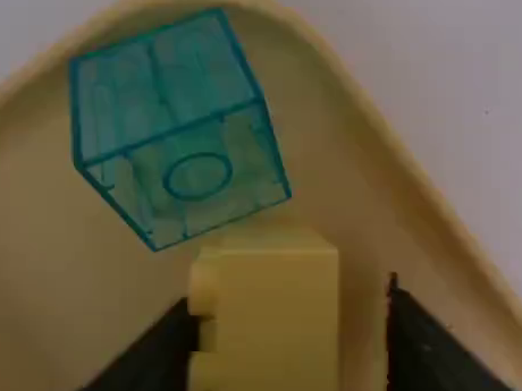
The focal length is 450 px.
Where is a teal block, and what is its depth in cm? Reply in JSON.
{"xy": [165, 113], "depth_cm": 7.6}
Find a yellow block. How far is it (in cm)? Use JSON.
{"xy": [276, 334], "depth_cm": 7.1}
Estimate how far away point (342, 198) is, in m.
0.103
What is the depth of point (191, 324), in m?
0.082
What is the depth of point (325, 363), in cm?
7.1
